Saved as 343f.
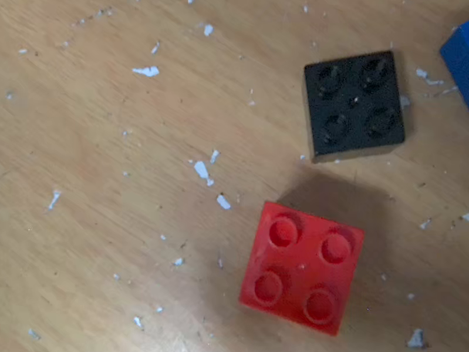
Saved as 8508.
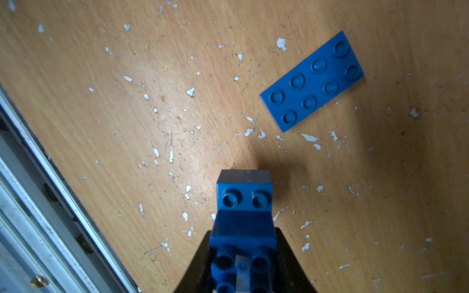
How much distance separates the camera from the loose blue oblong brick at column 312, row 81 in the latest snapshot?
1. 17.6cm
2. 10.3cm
2
